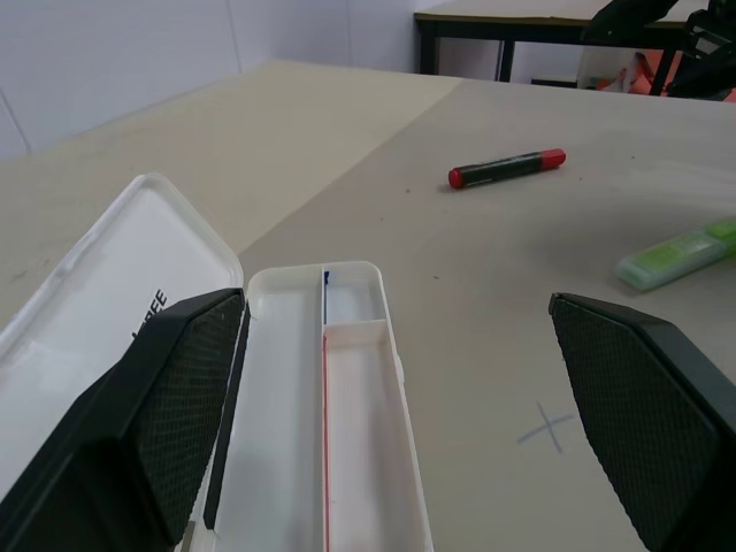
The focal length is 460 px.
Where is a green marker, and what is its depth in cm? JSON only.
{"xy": [675, 258], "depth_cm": 30.4}
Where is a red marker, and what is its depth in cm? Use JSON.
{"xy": [472, 175], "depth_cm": 41.5}
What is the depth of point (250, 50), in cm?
82.3
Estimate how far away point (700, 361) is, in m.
0.07
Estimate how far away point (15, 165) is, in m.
0.52
